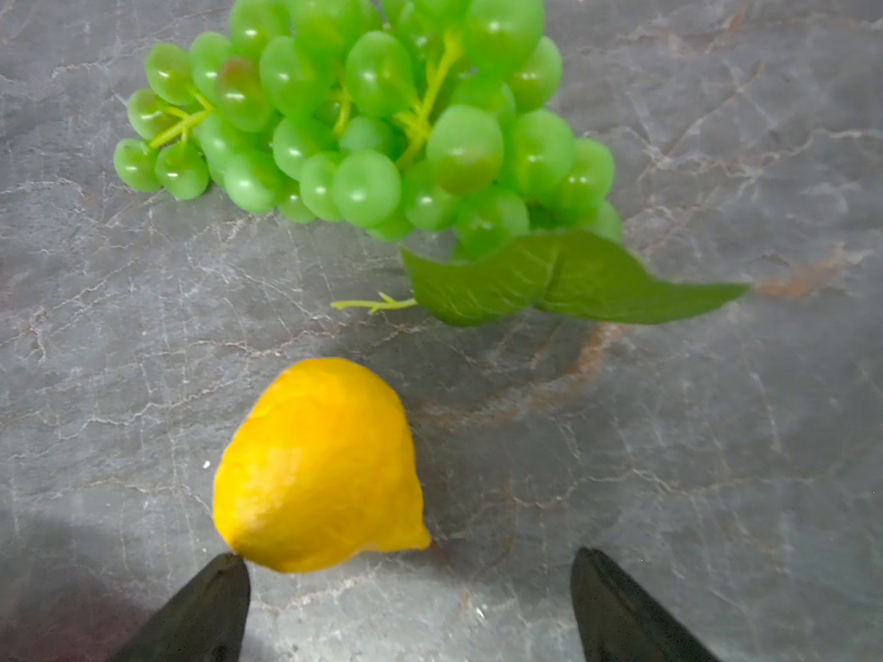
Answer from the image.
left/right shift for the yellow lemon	2.0 centimetres to the left.
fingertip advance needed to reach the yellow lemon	0.6 centimetres.
